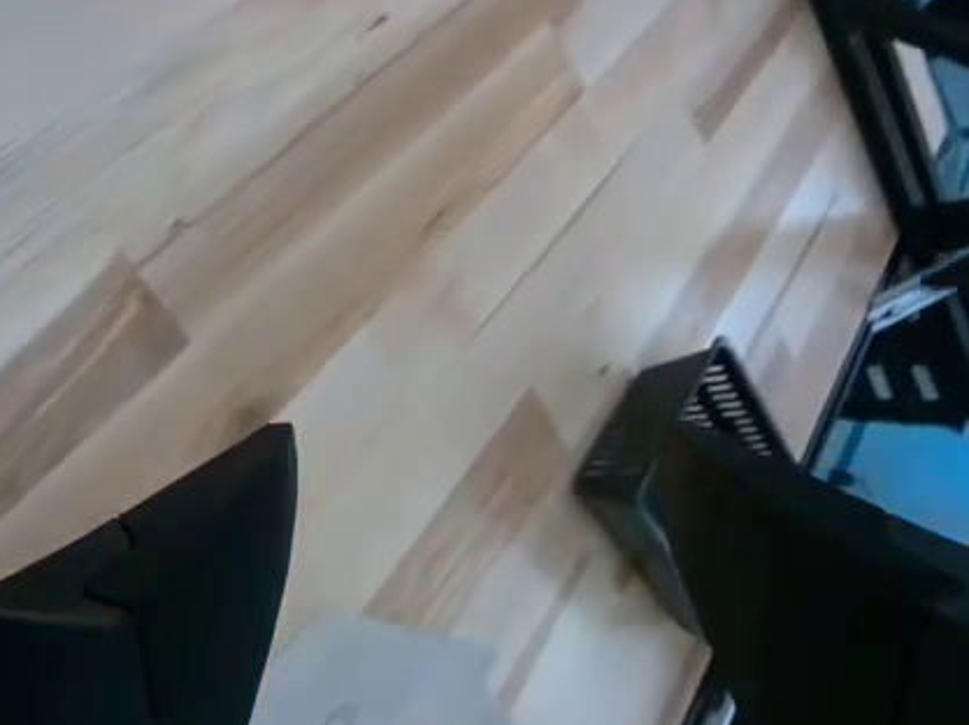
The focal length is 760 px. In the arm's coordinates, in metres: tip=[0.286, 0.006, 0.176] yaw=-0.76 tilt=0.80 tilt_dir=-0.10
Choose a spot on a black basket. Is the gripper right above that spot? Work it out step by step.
Black basket: at (695, 391)
Spot straight below the gripper: (93, 427)
Offset right in the picture ≈ 0.310 m
Offset up in the picture ≈ 0.015 m
Picture right, in the arm's axes = (cos(yaw), sin(yaw)) = (cos(-0.76), sin(-0.76)) = (0.725, -0.689)
Picture up, in the arm's axes = (-sin(yaw), cos(yaw)) = (0.689, 0.725)
Move = offset right × picture right + offset up × picture up = 0.310 × (0.725, -0.689) + 0.015 × (0.689, 0.725) = (0.235, -0.203) m
Target = tip + move = (0.286, 0.006) + (0.235, -0.203) = (0.521, -0.197) m
Length of the move = √(0.235² + (-0.203)²) = 0.311 m
Lined up (within 0.02 m)? 0.311 ≥ 0.02, so no
